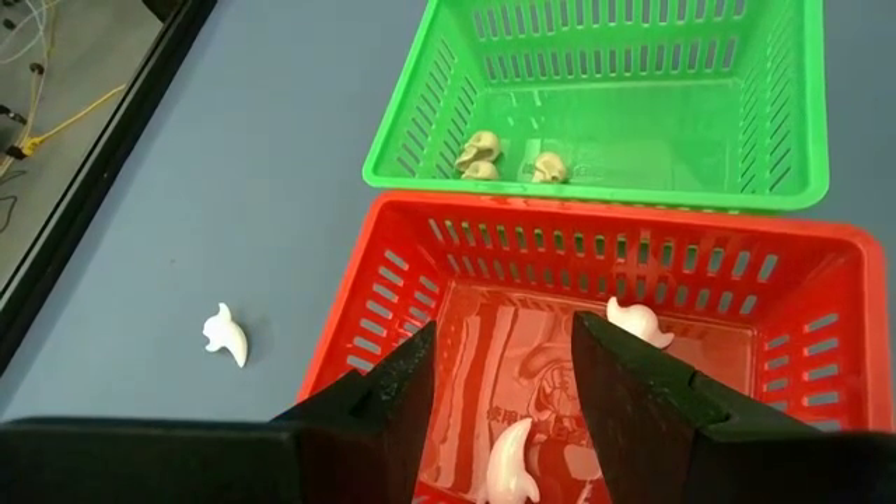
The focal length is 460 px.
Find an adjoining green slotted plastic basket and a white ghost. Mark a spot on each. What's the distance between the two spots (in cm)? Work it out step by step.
Adjoining green slotted plastic basket: at (664, 90), depth ≈ 21.5 cm
White ghost: at (221, 331), depth ≈ 23.4 cm
Gap across the image ≈ 25.0 cm
Depth gap = 23.4 - 21.5 = 1.9 cm
Distance = √(gap across the image² + depth gap²) = √(25.0² + 1.9²) = 25.1 cm
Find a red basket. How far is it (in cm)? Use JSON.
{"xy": [760, 286], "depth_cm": 14.1}
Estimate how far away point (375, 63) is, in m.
0.30
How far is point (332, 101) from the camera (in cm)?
29.9
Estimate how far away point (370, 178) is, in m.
0.18
